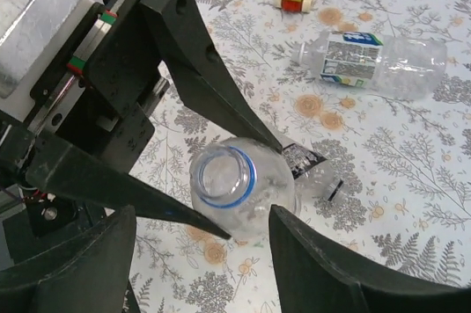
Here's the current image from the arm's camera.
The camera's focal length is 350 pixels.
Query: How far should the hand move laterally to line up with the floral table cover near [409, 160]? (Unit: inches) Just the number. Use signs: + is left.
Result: -10.6
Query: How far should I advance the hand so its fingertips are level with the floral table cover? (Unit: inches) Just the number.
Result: 8.6
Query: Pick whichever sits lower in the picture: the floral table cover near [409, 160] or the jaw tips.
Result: the jaw tips
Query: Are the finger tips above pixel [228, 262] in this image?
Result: yes
